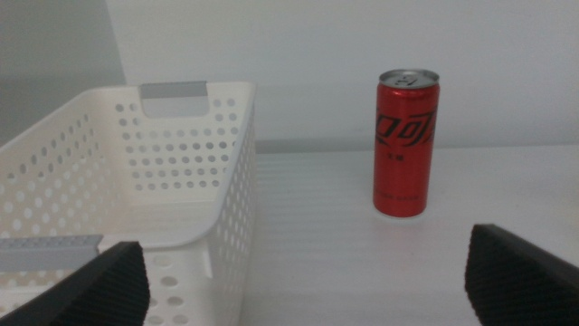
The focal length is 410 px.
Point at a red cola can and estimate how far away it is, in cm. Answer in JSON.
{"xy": [409, 89], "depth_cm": 36.4}
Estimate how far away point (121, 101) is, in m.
0.44
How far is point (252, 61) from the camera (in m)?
0.58
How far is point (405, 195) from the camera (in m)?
0.42
